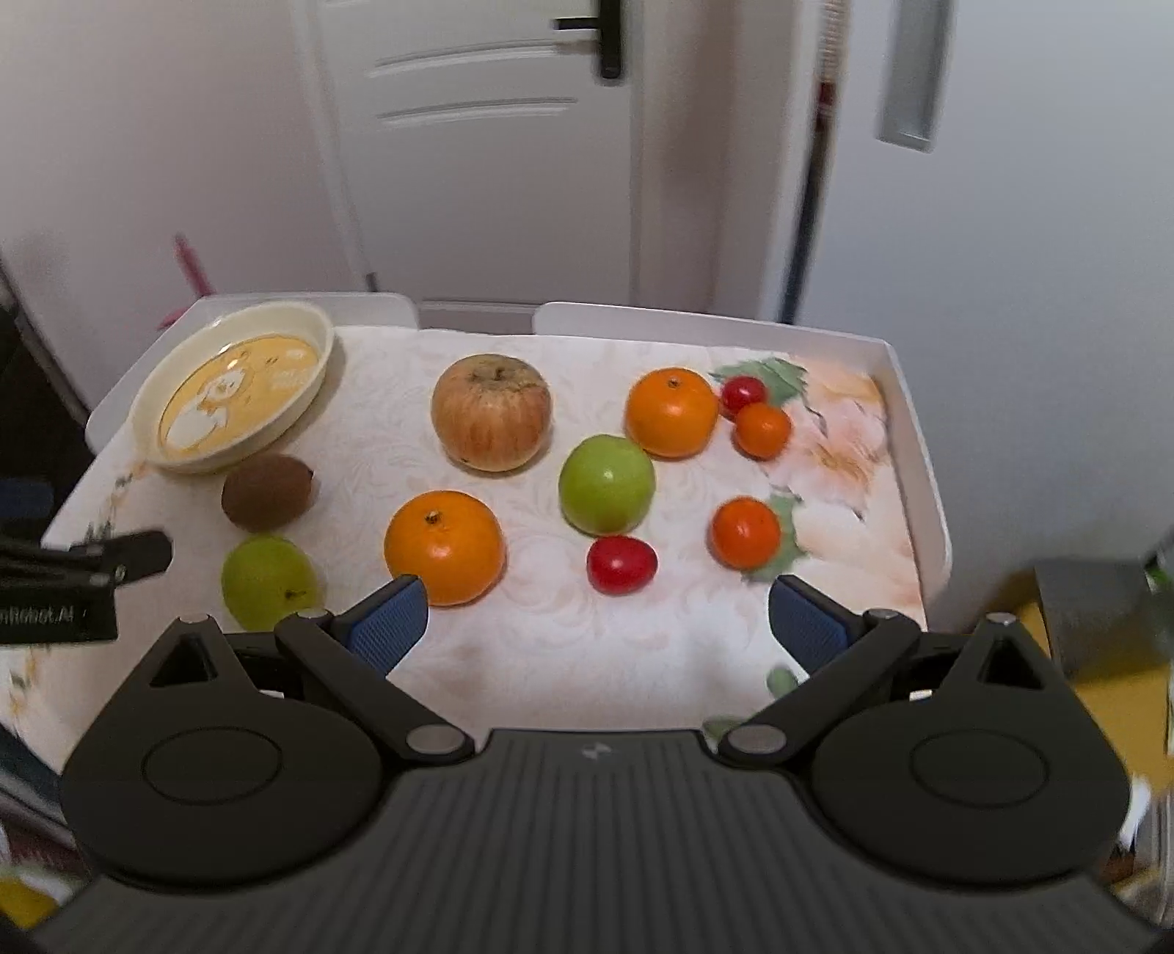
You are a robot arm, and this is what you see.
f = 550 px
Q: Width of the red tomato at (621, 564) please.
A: 1.4in.
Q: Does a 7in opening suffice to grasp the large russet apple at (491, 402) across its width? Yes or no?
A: Yes.
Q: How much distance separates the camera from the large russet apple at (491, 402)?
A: 11.8in.
